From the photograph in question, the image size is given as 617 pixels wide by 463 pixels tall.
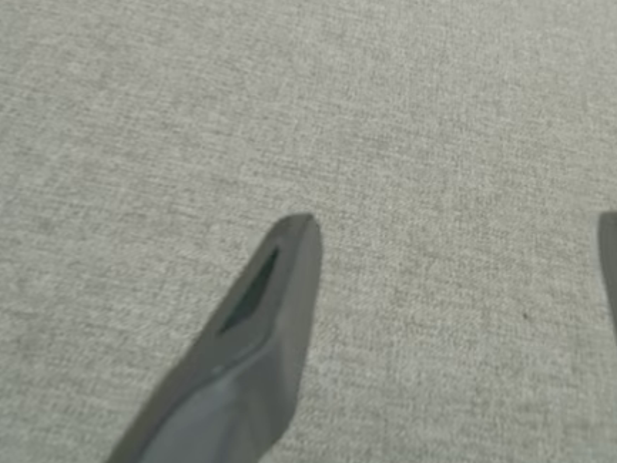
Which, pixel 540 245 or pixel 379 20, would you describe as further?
pixel 379 20

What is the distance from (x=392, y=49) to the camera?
23.2 centimetres

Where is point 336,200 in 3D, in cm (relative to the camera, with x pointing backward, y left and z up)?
(-18.6, -0.8, 0.8)

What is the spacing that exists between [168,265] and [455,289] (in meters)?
0.07

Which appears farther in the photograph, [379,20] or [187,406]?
[379,20]

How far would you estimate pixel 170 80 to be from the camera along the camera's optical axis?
207mm

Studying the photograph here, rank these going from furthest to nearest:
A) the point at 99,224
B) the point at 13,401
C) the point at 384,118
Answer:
the point at 384,118 → the point at 99,224 → the point at 13,401

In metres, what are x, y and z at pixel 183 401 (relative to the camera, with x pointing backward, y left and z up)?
(-0.081, 0.013, -0.018)

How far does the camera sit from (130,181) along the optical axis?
0.18 meters

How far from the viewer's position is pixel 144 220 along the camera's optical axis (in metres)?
0.17

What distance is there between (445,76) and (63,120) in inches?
4.43

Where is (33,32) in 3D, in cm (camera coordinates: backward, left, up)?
(-21.3, 7.5, 5.6)

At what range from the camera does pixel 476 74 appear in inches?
9.06

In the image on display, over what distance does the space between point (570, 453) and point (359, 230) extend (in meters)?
0.07

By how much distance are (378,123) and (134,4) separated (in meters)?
0.09

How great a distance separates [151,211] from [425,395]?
0.08 m

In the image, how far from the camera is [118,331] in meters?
0.16

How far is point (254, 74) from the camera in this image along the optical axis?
0.21m

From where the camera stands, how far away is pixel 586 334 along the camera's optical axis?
0.549 feet

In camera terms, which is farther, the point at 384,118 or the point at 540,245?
the point at 384,118

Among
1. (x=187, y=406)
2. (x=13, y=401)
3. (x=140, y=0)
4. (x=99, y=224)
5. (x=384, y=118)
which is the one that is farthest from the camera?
(x=140, y=0)

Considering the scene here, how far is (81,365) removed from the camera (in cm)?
15.2

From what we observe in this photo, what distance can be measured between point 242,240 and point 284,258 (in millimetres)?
75
